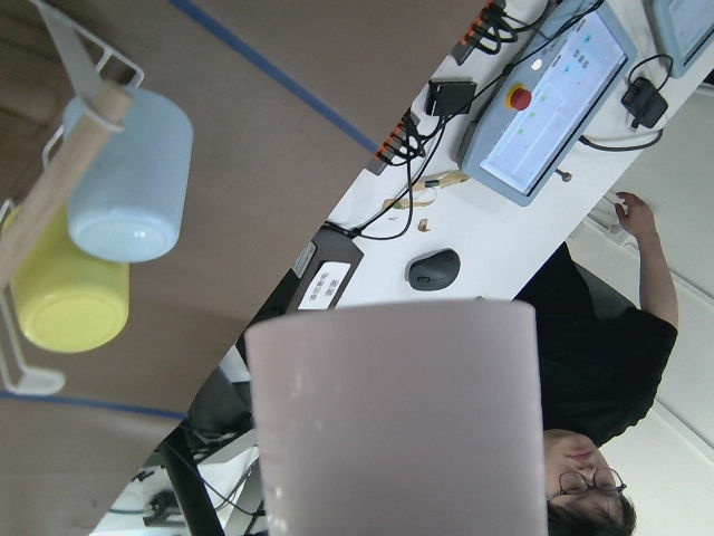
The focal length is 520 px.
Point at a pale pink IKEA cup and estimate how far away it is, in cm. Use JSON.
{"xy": [396, 429], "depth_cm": 8.0}
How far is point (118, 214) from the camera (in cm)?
27.2
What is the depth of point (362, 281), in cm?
83.5
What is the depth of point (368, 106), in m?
0.51
